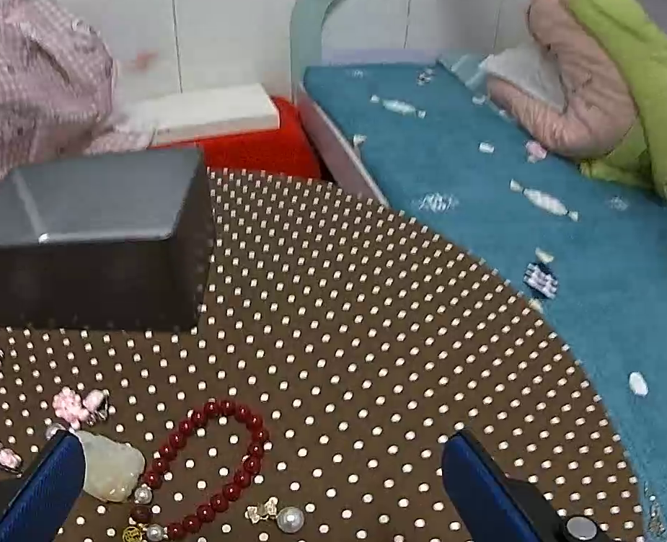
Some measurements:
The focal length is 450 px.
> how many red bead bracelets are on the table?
There is one red bead bracelet.
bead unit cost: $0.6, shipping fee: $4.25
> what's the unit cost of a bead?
The bead unit cost is $0.6.
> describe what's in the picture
A table with a brown polka-dot cover holds a dark box and some small jewelry, with a teal-covered bed behind it and gripper fingers at the bottom edge.
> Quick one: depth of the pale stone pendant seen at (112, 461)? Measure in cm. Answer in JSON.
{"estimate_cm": 16.9}
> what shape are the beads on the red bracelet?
Round, like little balls
